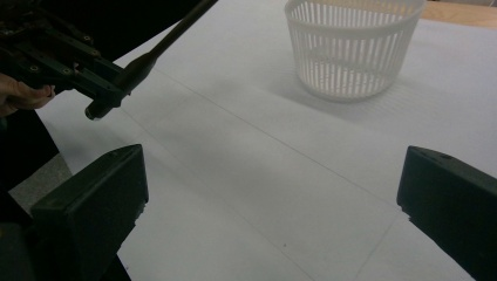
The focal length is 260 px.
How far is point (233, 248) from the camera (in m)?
0.228
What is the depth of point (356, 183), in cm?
24.1
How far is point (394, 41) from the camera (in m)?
0.243
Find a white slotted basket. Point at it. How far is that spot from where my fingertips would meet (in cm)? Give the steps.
Where the fingertips would meet: pixel (268, 155), depth ≈ 11.2 cm
White slotted basket: pixel (351, 34), depth ≈ 23.9 cm
Ahead = object depth - fingertip depth = 23.9 - 11.2 = 12.7 cm
Right of the fingertips ≈ 8.8 cm
Down from the fingertips ≈ -10.6 cm
Total distance = sqrt(ahead^2 + right^2 + down^2) = sqrt(12.7^2 + 8.8^2 + (-10.6)^2) = 18.7 cm
